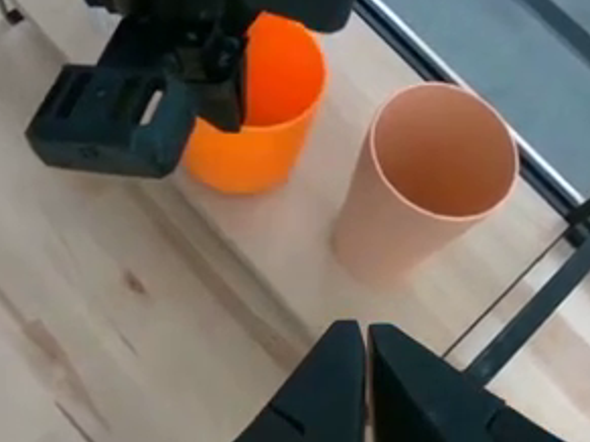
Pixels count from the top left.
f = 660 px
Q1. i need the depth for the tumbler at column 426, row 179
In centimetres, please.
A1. Estimated at 38.2 cm.

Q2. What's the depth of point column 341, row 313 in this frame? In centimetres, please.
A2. Close to 41.7 cm.

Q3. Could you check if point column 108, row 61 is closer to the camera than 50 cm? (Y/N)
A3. Y

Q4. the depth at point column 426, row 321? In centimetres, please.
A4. 42.3 cm from the camera.

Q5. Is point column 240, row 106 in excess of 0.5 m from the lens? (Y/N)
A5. N

